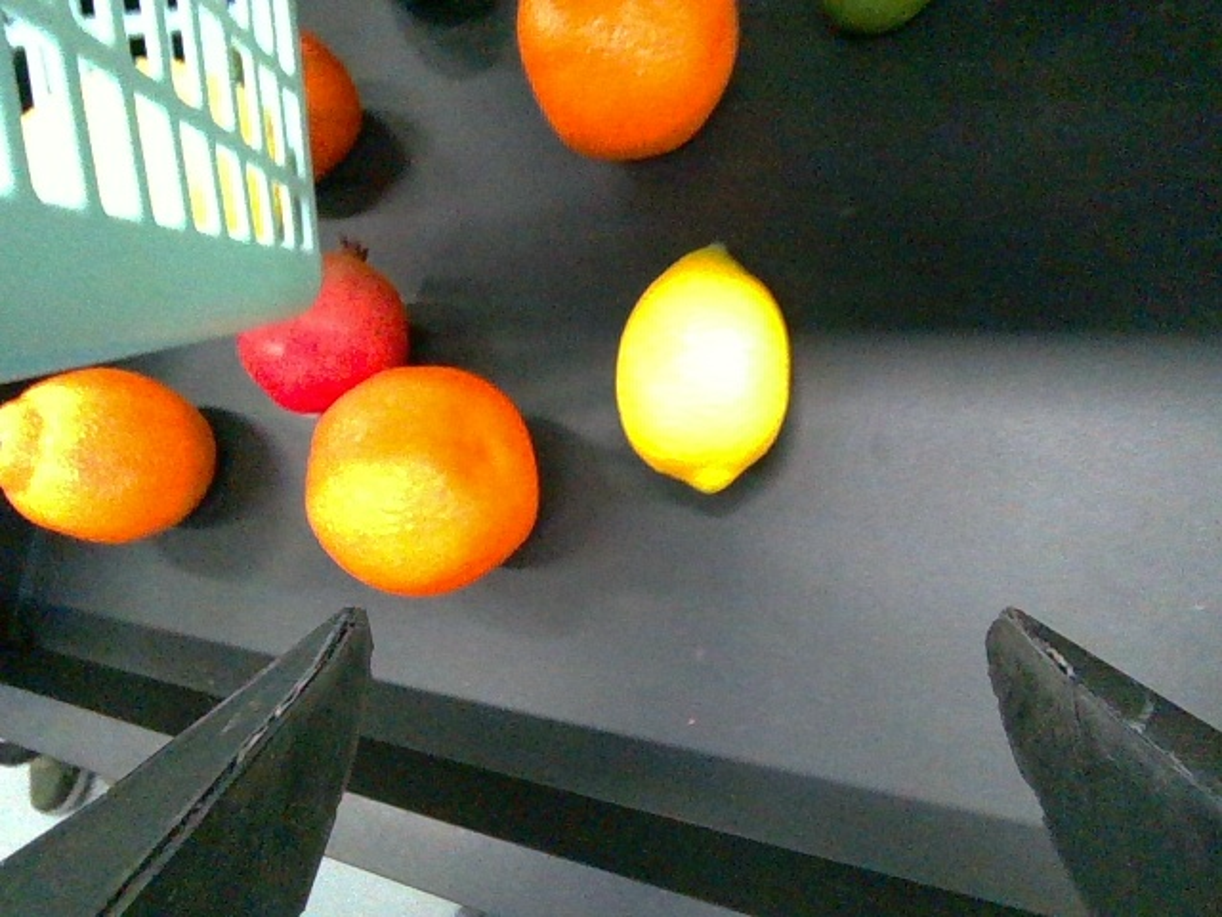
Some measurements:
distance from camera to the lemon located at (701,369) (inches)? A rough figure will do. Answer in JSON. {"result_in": 11}
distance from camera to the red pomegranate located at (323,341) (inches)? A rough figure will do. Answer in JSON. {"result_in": 13}
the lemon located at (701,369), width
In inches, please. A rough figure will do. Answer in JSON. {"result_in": 3}
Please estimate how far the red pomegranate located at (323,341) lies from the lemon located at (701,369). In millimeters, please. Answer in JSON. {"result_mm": 170}
